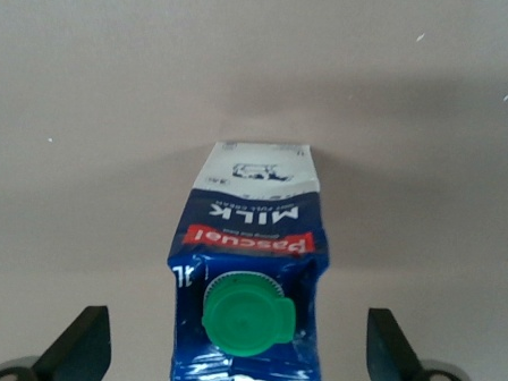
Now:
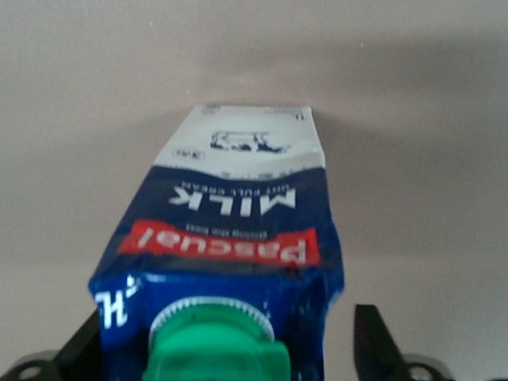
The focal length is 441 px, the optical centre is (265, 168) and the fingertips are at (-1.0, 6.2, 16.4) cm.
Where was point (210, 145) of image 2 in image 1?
[232, 174]
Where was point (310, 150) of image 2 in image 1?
[308, 179]
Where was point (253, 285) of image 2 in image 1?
[271, 263]
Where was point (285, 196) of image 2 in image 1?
[290, 211]
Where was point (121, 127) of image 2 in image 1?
[156, 158]
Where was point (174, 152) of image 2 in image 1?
[206, 179]
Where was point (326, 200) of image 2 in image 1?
[319, 213]
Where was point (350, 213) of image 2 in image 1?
[342, 234]
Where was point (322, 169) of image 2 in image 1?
[317, 193]
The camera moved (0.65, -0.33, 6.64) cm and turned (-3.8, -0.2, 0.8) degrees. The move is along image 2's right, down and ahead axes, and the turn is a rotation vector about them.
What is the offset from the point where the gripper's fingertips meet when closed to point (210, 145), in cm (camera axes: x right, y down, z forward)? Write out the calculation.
Match in image 1: (232, 174)
Lens distortion: small
With the camera's turn undone = (232, 174) rotated by (3.8, 0.2, -0.8) degrees = (233, 145)
Shift in x = 233 - 210 = 23 px
Pixels from centre = 233 - 265 = -32 px
Depth = (focal length × move right - pixels from centre × move ahead) / shift = (441 × 0.65 - (-32) × 6.64) / 23 = (286.65 - (-212.48)) / 23 = 499.13 / 23 = 21.7 cm
Right of the camera = (x - centre x) × depth / focal length = (210 - 265) × 21.7 / 441 = -2.7 cm
Down from the camera = (y - centre y) × depth / focal length = (145 - 168) × 21.7 / 441 = -1.1 cm
From the fingertips = (right, down, depth) - fingertips = (-2.7, -1.1, 21.7) - (-1.0, 6.2, 16.4) = (-1.7, -7.3, 5.3) cm
Between the fingers? no
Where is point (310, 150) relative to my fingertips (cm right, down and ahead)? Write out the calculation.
Match in image 1: (308, 179)
Lens distortion: small
With the camera's turn undone = (308, 179) rotated by (3.8, 0.2, -0.8) degrees = (310, 149)
Shift in y = 149 - 150 = -1 px, too small to triangulate
Estimated depth ≈ 20.7 cm
Right of the camera = (x - centre x) × depth / focal length = (310 - 265) × 20.7 / 441 = 2.1 cm
Down from the camera = (y - centre y) × depth / focal length = (150 - 168) × 20.7 / 441 = -0.8 cm
From the fingertips = (right, down, depth) - fingertips = (2.1, -0.8, 20.7) - (-1.0, 6.2, 16.4) = (3.1, -7.0, 4.3) cm
Between the fingers? no
